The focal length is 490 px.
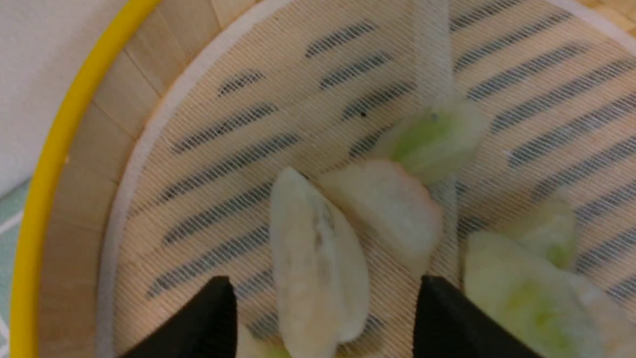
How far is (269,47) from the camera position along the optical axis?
7.21 inches

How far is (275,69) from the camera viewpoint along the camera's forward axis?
181 mm

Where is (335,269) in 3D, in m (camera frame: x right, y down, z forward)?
(0.006, 0.029, 0.158)

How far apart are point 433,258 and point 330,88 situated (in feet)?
0.232

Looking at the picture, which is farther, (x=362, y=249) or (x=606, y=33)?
(x=606, y=33)

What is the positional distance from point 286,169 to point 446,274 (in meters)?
0.065

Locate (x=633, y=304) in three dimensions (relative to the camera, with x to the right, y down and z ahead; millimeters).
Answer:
(109, 43, 168)

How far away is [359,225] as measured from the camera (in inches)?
6.56

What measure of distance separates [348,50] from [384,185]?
5.6 cm

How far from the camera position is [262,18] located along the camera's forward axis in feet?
0.602

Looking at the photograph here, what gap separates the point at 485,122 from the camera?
0.601ft

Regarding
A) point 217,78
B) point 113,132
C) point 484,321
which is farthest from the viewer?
point 217,78

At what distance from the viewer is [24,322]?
12.4cm

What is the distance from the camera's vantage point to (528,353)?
0.266ft

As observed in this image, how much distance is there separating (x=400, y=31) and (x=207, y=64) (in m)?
0.072

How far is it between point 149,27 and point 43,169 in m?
0.051

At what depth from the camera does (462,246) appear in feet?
0.544

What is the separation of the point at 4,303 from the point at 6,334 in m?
0.012

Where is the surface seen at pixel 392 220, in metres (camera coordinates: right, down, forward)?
(0.025, 0.014, 0.163)

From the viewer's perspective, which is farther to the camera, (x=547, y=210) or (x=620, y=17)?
(x=620, y=17)

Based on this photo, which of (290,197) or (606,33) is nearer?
(290,197)

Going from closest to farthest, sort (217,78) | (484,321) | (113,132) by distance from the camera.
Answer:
1. (484,321)
2. (113,132)
3. (217,78)

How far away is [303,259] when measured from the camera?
158 millimetres
